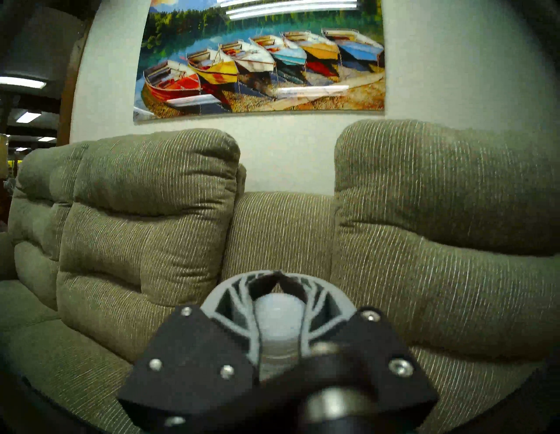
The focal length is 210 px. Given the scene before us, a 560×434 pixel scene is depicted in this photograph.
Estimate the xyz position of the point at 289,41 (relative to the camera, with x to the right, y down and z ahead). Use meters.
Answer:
(0.049, -0.697, 0.784)

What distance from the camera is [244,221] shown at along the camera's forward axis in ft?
1.940

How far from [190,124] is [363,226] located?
2.897 ft

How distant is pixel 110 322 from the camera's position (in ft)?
1.558

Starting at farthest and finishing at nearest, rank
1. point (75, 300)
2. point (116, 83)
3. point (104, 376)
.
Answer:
point (116, 83) > point (75, 300) > point (104, 376)

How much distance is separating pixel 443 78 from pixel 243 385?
1043mm

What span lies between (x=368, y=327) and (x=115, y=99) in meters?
1.520

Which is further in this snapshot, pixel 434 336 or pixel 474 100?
pixel 474 100

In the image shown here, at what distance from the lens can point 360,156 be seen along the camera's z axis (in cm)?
44.3

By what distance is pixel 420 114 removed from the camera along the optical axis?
70.8 cm

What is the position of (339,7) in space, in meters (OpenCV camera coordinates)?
(0.254, -0.831, 0.711)

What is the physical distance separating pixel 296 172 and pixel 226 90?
473mm

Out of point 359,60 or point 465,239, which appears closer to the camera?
point 465,239

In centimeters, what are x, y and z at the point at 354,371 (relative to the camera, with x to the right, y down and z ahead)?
(2.1, 4.3, 5.2)

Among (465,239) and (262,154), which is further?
(262,154)

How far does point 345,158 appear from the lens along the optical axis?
18.90 inches

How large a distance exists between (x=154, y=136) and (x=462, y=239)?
77.6cm

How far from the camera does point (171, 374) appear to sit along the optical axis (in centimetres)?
5.2

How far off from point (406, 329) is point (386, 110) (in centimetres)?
72.9

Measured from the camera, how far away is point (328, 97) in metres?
0.782

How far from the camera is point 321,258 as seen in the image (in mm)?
535

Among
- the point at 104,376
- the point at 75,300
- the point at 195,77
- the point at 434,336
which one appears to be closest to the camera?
the point at 434,336

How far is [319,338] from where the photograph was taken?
7.0 centimetres
